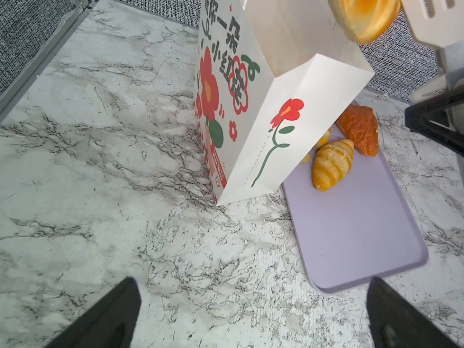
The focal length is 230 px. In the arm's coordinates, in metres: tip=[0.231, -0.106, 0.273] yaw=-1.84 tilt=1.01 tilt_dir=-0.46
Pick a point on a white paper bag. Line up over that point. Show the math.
White paper bag: pixel (264, 117)
Where the gripper would land: (192, 297)
Error right in the image ≈ 0.033 m
Error up in the image ≈ 0.135 m
Image right, in the arm's axes = (cos(yaw), sin(yaw)) = (cos(-1.84), sin(-1.84)) = (-0.266, -0.964)
Image up, in the arm's axes = (-sin(yaw), cos(yaw)) = (0.964, -0.266)
Move = error right × image right + error up × image up = 0.033 × (-0.266, -0.964) + 0.135 × (0.964, -0.266) = (0.121, -0.068) m
Goal = tip + move = (0.231, -0.106) + (0.121, -0.068) = (0.352, -0.174) m
Length of the move = √(0.121² + (-0.068)²) = 0.139 m
Lined up to begin with (within 0.02 m)? 0.139 ≥ 0.02, so no
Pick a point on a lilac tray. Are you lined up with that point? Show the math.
Lilac tray: pixel (359, 237)
Where the gripper would land: (192, 297)
Error right in the image ≈ 0.291 m
Error up in the image ≈ 0.089 m
Image right, in the arm's axes = (cos(yaw), sin(yaw)) = (cos(-1.84), sin(-1.84)) = (-0.266, -0.964)
Image up, in the arm's axes = (-sin(yaw), cos(yaw)) = (0.964, -0.266)
Move = error right × image right + error up × image up = 0.291 × (-0.266, -0.964) + 0.089 × (0.964, -0.266) = (0.008, -0.304) m
Goal = tip + move = (0.231, -0.106) + (0.008, -0.304) = (0.239, -0.410) m
Length of the move = √(0.008² + (-0.304)²) = 0.304 m
Lined up (within 0.02 m)? 0.304 ≥ 0.02, so no
